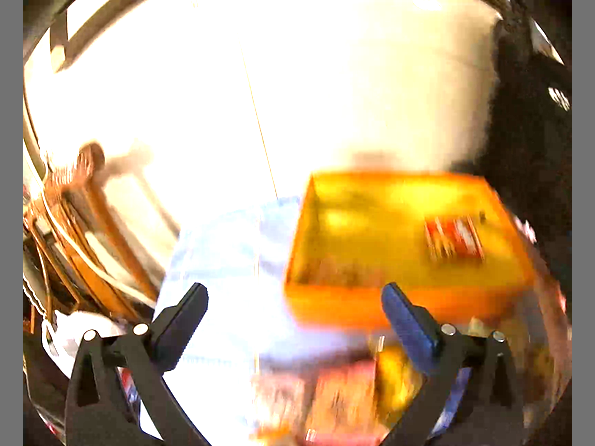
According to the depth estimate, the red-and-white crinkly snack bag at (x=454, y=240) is 10.3 inches from the camera.
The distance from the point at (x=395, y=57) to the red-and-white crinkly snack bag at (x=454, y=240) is 12.4 inches.
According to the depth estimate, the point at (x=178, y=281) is 13.7 inches from the camera.
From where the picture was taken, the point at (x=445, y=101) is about 10.8 inches away.
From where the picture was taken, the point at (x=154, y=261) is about 22.4 inches away.
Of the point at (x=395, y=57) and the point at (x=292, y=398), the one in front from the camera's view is the point at (x=292, y=398).
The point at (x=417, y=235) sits 12.3 inches from the camera.
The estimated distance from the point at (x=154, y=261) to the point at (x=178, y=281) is 12.6 inches.
